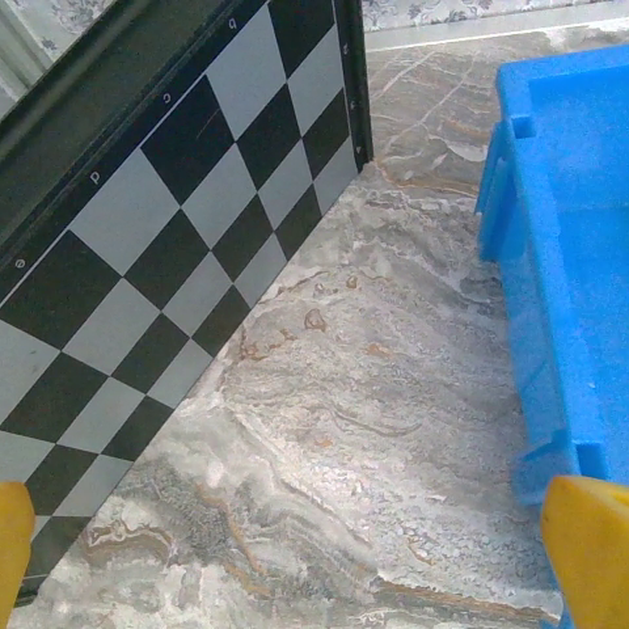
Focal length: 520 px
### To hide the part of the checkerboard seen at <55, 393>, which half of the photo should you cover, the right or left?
Left

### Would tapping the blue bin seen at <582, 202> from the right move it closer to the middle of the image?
Yes

